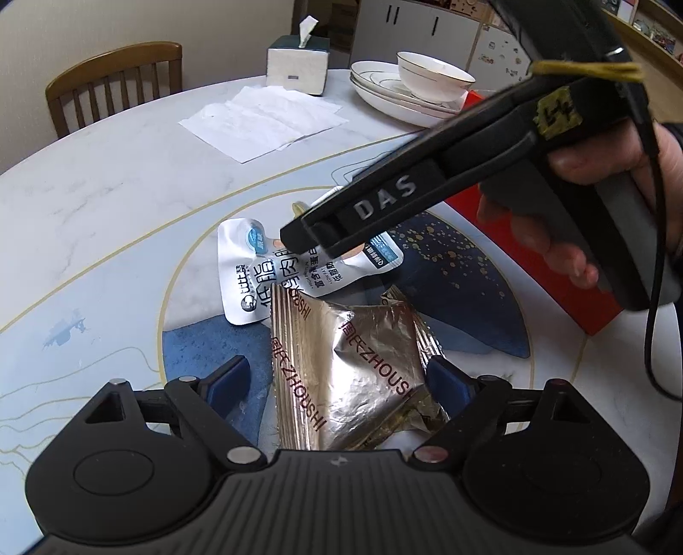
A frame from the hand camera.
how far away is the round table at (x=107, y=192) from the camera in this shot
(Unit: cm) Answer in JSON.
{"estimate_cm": 22.9}
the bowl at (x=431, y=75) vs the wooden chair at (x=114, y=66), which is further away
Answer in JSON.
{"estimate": "wooden chair"}
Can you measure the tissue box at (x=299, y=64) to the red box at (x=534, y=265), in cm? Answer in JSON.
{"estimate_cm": 38.8}
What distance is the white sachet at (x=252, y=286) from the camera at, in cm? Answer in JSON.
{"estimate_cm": 18.2}
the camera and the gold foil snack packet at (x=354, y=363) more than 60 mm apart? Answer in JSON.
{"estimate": true}
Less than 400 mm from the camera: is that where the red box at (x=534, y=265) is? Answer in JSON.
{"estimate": true}
